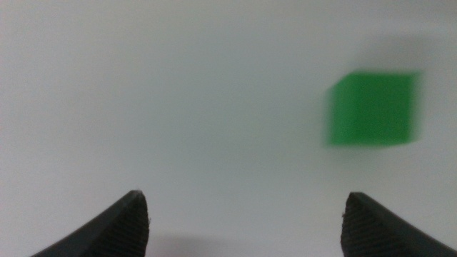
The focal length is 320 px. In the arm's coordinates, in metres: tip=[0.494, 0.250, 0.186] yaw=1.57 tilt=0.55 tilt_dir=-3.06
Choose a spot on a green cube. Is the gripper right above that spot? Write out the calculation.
Green cube: at (373, 101)
Where the gripper would land: (246, 200)
Offset right in the picture ~ 0.088 m
Offset up in the picture ~ 0.070 m
Picture right, in the arm's axes = (cos(yaw), sin(yaw)) = (cos(1.57), sin(1.57)) = (0.001, 1.000)
Picture up, in the arm's axes = (-sin(yaw), cos(yaw)) = (-1.000, 0.001)
Move = offset right * picture right + offset up * picture up = 0.088 * (0.001, 1.000) + 0.070 * (-1.000, 0.001) = (-0.070, 0.088) m
New position = tip + move = (0.494, 0.250) + (-0.070, 0.088) = (0.424, 0.338) m
Length of the move = sqrt((-0.070)**2 + 0.088**2) = 0.112 m
Lined up (within 0.02 m)? 0.112 >= 0.02, so no
